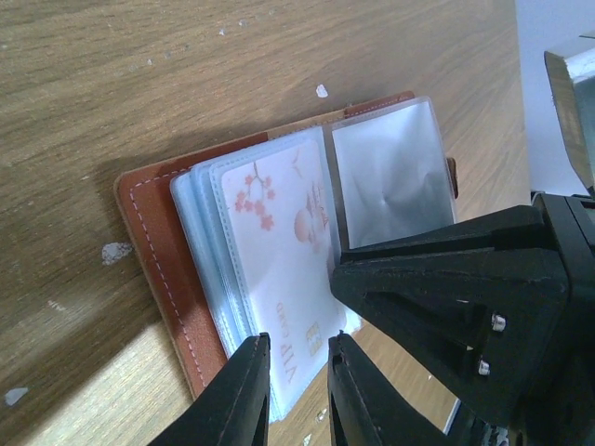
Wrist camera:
> Quick check: how far is the surface at (456, 101) from the surface at (152, 32) in cm?
23.4 cm
> Say the depth of the surface at (100, 422). Answer in cm.
9.7 cm
> Work out whether the surface at (456, 101) or the surface at (456, 309) is the more distant one.
The surface at (456, 101)
